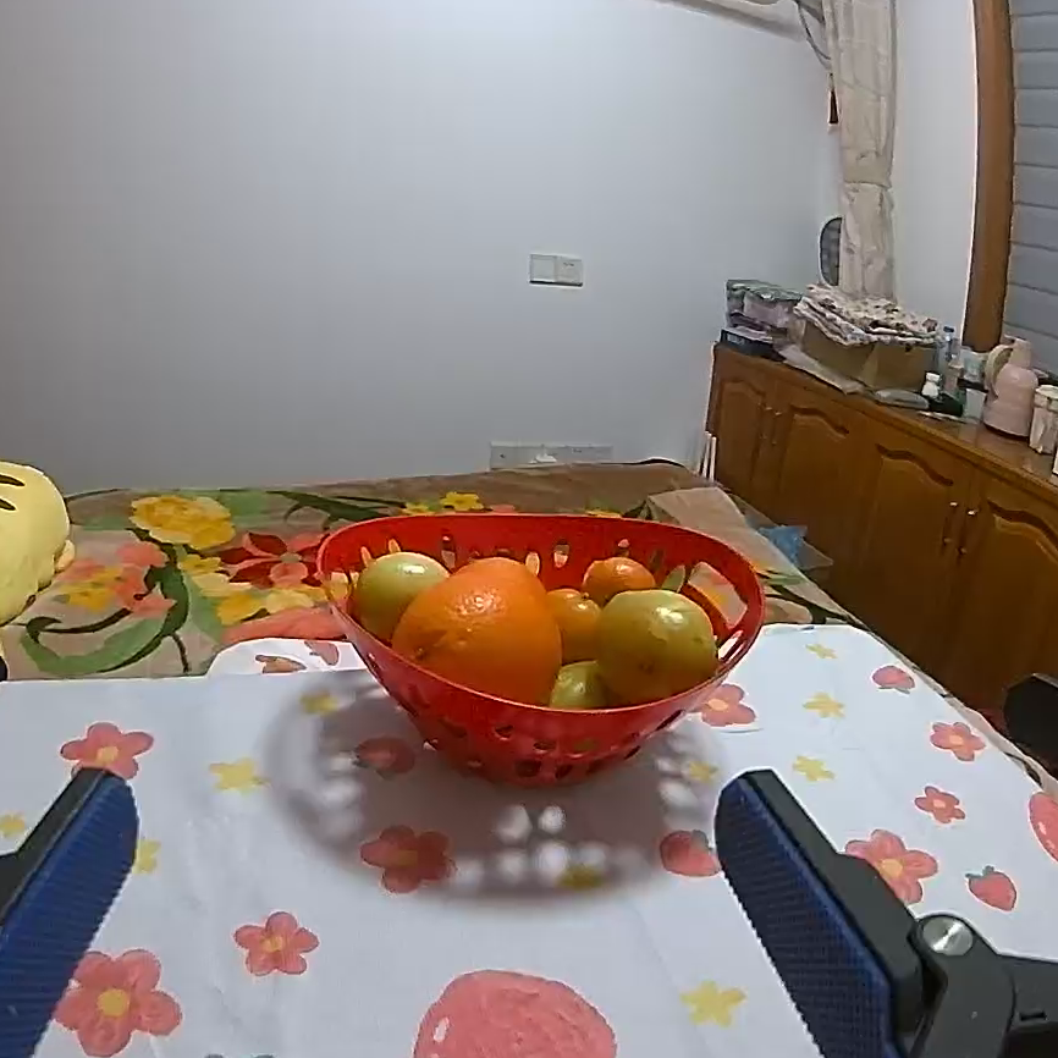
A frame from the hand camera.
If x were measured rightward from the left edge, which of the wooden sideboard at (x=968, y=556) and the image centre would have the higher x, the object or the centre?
the object
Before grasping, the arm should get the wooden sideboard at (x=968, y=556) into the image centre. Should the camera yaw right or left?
right
